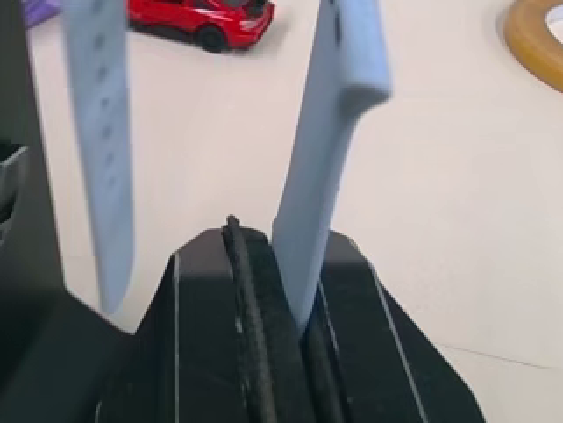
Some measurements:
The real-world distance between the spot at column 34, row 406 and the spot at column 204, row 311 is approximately 15 cm.
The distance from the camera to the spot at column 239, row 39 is 34 cm.
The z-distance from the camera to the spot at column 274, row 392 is 6 cm.
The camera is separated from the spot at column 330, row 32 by 6 cm.
